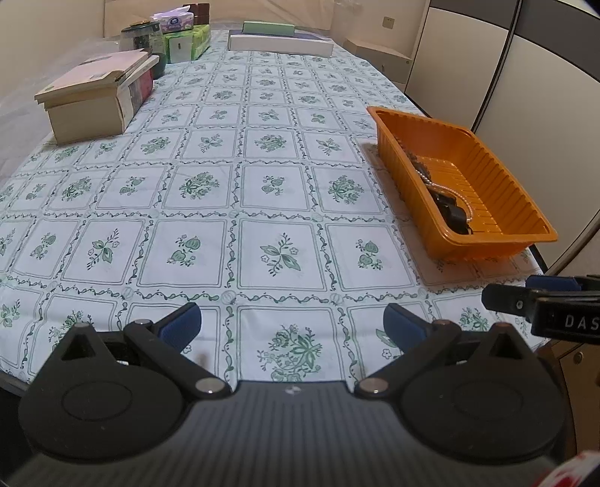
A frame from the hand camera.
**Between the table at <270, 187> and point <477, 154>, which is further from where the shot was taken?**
point <477, 154>

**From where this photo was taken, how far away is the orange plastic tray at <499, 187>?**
about 32.9cm

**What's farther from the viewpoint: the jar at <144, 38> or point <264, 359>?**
the jar at <144, 38>

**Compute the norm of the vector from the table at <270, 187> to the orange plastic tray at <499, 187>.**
about 33.4cm

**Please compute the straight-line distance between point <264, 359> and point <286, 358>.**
about 1.5cm

